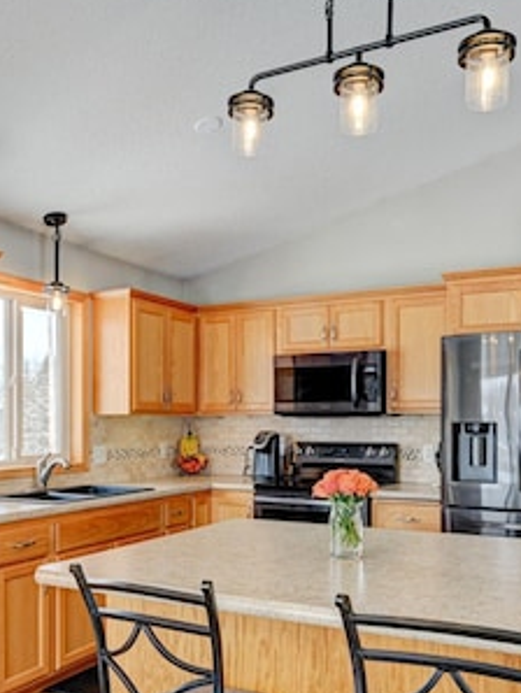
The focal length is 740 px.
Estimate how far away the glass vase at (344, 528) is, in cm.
214.6
